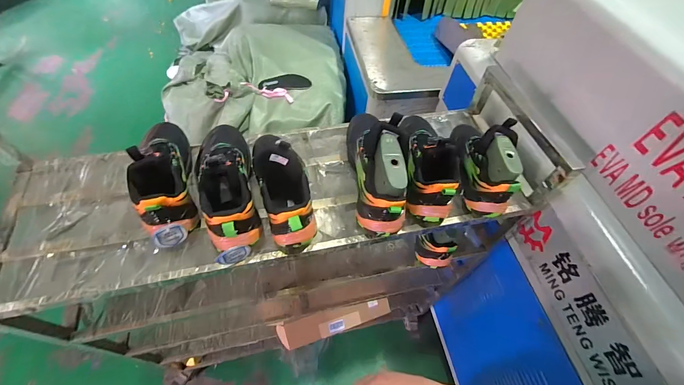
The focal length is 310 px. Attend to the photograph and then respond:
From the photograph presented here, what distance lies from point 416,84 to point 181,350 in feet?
3.94

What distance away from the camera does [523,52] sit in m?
0.72

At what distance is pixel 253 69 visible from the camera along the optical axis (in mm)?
1284

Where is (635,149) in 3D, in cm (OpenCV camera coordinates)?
(48.9, -7.2, 52.0)

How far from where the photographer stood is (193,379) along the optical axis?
4.089ft

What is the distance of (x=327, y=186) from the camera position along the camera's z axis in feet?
2.10

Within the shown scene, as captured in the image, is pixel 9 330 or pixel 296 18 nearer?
pixel 9 330

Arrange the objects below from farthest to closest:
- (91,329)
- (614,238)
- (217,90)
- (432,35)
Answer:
(432,35), (217,90), (91,329), (614,238)

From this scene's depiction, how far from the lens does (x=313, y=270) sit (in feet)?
2.48

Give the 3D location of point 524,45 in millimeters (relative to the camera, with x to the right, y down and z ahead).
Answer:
(419, -337, 718)

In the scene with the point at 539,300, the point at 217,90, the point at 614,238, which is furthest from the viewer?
the point at 217,90

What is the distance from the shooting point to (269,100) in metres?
1.24

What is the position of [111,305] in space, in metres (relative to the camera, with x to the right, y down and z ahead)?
(-0.502, 0.246, 0.681)

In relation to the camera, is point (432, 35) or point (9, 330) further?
point (432, 35)

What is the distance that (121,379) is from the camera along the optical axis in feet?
4.13

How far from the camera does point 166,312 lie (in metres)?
0.68

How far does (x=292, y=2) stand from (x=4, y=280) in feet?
5.10

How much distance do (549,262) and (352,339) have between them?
98.6cm

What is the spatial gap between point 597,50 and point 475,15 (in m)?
1.06

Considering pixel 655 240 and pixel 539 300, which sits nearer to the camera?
pixel 655 240

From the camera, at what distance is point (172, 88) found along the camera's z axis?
143.7 centimetres

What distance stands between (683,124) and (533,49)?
331 millimetres

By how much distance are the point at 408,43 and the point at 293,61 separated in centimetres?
49.0
